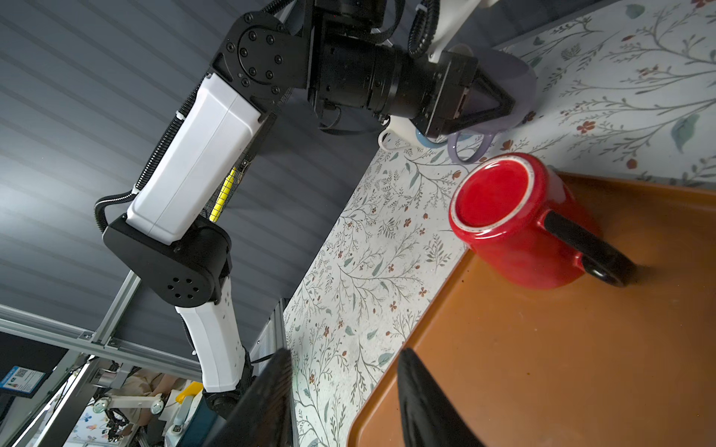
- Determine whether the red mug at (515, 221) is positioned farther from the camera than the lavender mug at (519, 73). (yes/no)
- No
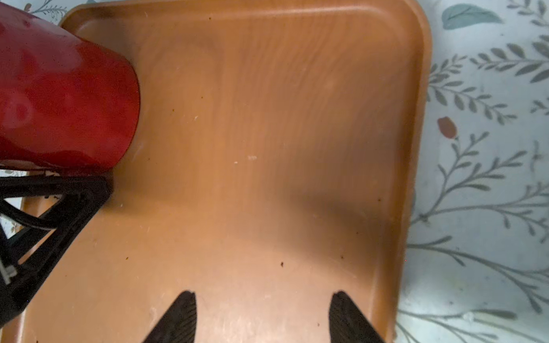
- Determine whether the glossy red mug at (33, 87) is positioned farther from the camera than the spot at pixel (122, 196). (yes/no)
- No
